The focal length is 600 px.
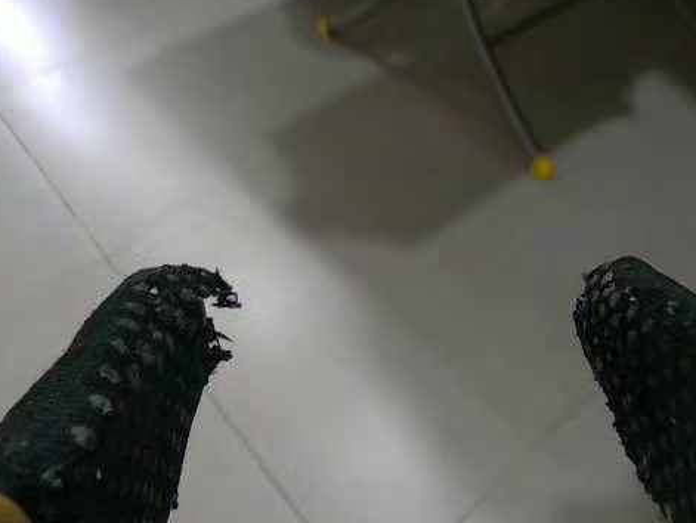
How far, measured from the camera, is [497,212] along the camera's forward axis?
2.797ft

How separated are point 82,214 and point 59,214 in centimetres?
3.6

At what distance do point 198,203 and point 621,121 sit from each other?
26.30 inches

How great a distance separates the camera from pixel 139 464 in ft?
0.226

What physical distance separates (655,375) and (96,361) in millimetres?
69

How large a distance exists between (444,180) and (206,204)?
0.358 meters

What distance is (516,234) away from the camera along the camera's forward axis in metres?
0.827

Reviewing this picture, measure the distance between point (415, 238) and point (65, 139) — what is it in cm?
63.8

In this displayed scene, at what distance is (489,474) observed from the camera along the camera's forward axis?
0.625m

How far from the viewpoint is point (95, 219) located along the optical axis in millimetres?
908

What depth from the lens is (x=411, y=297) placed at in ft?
2.578

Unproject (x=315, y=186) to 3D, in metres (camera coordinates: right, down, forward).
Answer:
(-0.048, -0.112, 0.911)

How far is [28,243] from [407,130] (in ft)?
1.973

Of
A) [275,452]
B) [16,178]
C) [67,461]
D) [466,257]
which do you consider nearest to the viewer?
[67,461]

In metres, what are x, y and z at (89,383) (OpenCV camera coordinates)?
(-0.028, 0.013, 0.066)

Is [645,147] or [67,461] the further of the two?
[645,147]

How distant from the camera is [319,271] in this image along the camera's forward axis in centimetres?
81.8

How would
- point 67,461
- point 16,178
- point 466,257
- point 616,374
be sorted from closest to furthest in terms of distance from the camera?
point 67,461, point 616,374, point 466,257, point 16,178

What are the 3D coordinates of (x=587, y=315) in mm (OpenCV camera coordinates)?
(38, 9, 97)

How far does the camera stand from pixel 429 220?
0.853m

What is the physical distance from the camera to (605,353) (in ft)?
0.298

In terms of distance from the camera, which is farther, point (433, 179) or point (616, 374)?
point (433, 179)

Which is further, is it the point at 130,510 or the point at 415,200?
the point at 415,200
